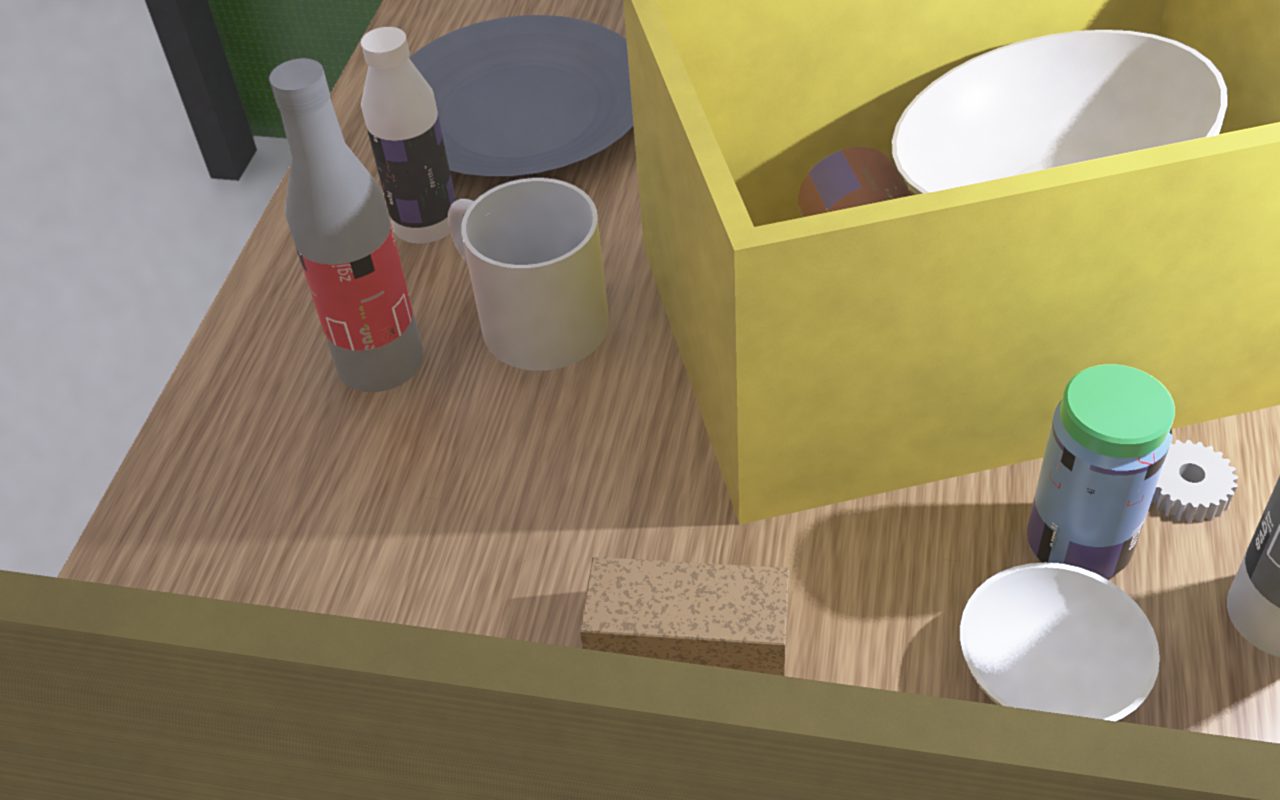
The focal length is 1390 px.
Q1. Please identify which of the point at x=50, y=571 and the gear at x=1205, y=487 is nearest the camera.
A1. the gear at x=1205, y=487

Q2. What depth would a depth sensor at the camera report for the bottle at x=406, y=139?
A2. 95.8 cm

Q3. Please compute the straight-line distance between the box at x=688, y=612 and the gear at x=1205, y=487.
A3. 31.6 cm

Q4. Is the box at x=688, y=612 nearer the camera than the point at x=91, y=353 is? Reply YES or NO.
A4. YES

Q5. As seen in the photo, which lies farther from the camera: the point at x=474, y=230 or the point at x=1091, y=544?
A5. the point at x=474, y=230

